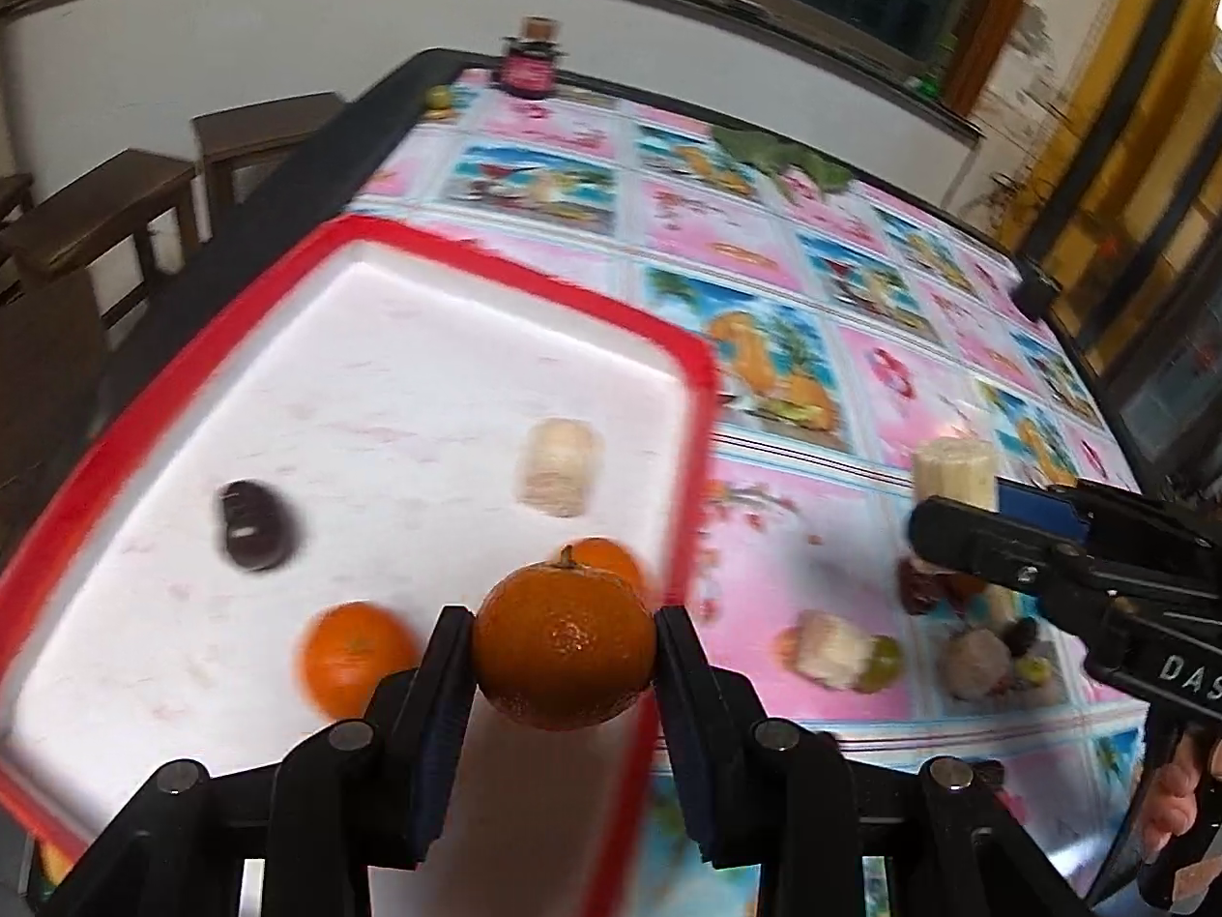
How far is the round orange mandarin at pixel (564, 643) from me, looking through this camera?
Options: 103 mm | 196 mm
103 mm
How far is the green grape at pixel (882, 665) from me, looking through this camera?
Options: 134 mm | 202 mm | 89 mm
202 mm
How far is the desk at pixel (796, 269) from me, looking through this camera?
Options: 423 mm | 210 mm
423 mm
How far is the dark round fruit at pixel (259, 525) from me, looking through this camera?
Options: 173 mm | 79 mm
173 mm
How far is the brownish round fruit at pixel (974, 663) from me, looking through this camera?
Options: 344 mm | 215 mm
215 mm
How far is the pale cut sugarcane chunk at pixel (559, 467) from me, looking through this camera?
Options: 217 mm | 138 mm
217 mm
